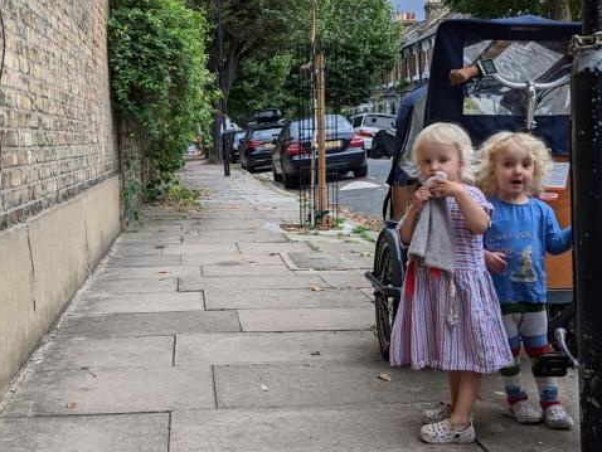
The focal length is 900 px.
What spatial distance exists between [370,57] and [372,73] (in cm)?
148

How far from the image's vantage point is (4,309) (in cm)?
470

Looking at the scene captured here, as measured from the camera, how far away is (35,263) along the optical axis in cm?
562

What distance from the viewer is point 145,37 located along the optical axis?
12168 mm

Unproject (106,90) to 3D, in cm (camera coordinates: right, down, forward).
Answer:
(-251, -175, 1143)

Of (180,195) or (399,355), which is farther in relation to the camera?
(180,195)

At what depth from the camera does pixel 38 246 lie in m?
5.74

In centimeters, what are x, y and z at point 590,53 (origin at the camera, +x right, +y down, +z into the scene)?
(107, -64, 333)

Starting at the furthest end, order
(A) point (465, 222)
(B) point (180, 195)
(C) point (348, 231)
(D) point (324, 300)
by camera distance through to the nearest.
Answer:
(B) point (180, 195)
(C) point (348, 231)
(D) point (324, 300)
(A) point (465, 222)

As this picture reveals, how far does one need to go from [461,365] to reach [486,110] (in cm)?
221

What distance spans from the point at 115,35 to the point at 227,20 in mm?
20092

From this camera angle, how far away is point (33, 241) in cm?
556

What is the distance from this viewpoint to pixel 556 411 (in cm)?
420

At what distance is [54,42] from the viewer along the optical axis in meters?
7.13

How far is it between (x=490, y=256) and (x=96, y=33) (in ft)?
25.3

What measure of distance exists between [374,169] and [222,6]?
9912 millimetres

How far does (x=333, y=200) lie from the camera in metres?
17.4

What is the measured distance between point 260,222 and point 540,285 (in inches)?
380

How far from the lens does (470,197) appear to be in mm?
3776

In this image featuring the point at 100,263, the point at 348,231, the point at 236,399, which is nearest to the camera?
the point at 236,399

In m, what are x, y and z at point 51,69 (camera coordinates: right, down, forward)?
(-1.94, -1.21, 6.87)

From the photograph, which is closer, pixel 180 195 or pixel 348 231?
pixel 348 231

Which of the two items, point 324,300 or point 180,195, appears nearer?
point 324,300
